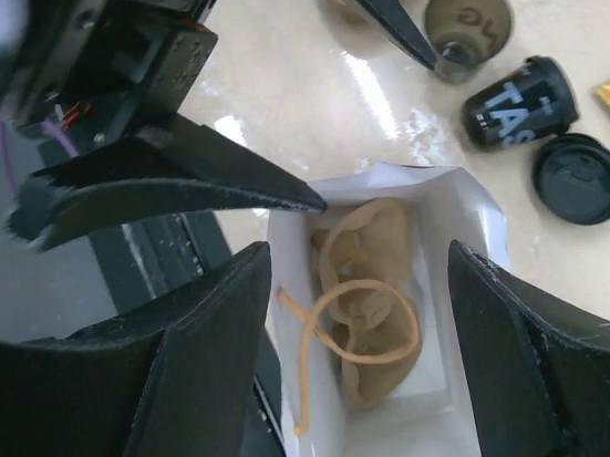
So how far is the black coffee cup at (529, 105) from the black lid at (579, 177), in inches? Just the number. 4.2
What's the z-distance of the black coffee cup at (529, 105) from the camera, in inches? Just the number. 17.1
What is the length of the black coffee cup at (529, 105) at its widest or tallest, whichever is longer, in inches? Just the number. 4.2
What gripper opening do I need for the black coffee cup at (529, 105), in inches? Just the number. 2.8
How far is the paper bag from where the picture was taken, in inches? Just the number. 17.2
